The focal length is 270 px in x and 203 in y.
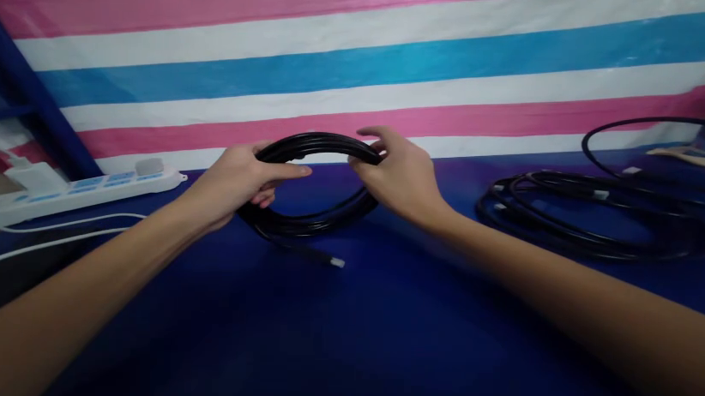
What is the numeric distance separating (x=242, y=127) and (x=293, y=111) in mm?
101

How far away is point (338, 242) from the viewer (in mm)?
289

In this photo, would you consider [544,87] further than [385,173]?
Yes

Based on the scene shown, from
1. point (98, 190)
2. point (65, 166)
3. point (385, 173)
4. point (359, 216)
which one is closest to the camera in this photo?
point (385, 173)

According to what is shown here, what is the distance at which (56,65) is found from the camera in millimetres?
323

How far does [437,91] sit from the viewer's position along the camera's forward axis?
0.422 m

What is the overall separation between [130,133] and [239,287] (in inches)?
16.64

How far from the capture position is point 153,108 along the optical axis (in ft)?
1.297

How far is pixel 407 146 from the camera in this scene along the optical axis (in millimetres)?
236

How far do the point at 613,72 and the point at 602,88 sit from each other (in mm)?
29

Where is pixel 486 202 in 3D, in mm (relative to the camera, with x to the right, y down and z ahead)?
(151, 4, 334)

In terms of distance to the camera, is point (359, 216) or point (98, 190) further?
point (98, 190)

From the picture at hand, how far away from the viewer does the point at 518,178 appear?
13.74 inches

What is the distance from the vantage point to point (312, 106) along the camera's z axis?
1.405 ft

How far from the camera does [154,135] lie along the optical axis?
17.17 inches

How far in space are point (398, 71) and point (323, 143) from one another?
277 mm

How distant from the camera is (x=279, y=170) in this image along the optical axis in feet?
0.672

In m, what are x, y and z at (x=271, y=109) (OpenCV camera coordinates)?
(-0.138, -0.200, 0.425)

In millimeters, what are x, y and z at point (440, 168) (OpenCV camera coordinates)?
(178, -82, 570)

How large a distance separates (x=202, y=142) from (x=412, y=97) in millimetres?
388

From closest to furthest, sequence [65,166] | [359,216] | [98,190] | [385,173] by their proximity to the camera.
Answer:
[385,173], [359,216], [98,190], [65,166]

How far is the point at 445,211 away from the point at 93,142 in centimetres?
60.1
